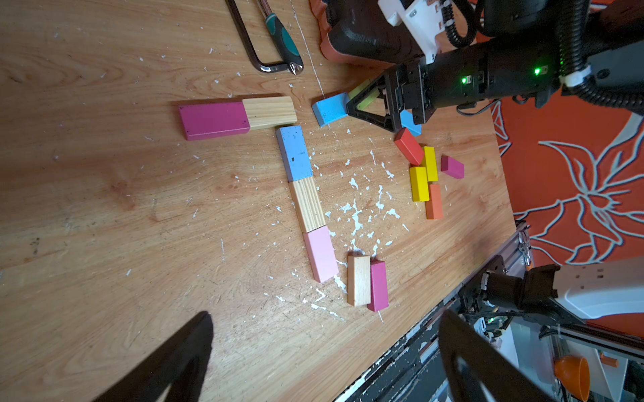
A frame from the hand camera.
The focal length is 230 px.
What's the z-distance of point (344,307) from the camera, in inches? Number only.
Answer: 11.9
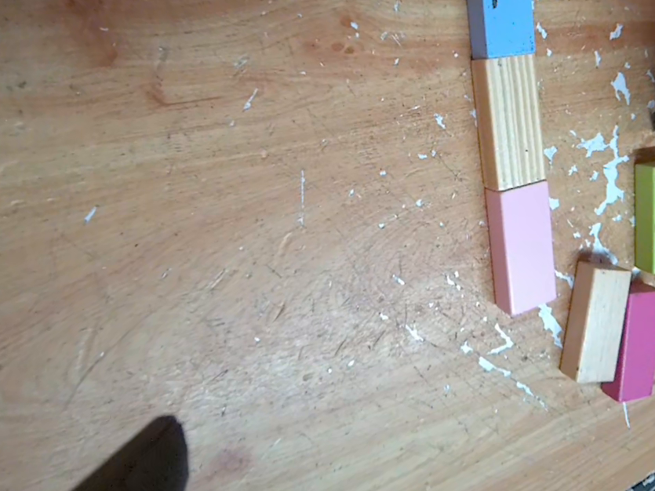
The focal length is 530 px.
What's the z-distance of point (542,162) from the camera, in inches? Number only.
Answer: 9.6
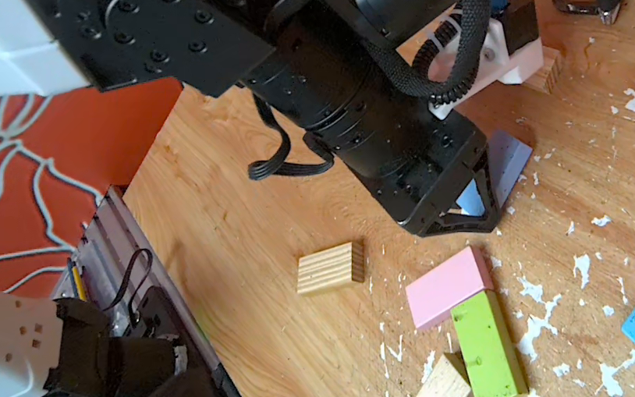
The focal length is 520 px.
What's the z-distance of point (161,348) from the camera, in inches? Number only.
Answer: 22.5
